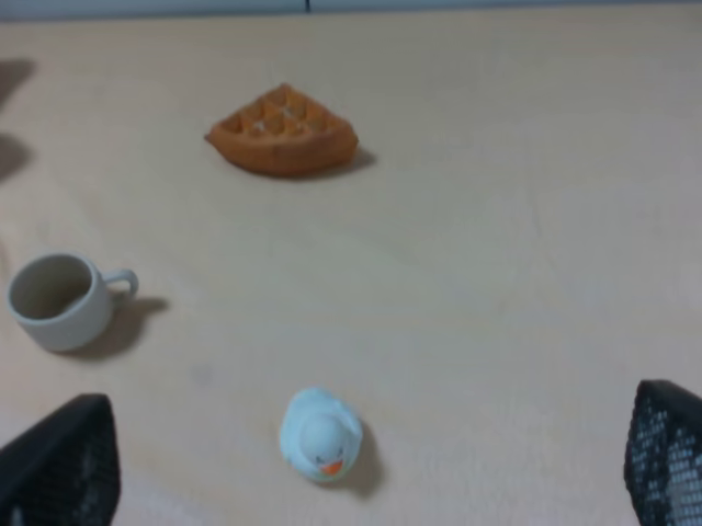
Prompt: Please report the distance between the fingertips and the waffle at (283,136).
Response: About 39.3 centimetres straight-line.

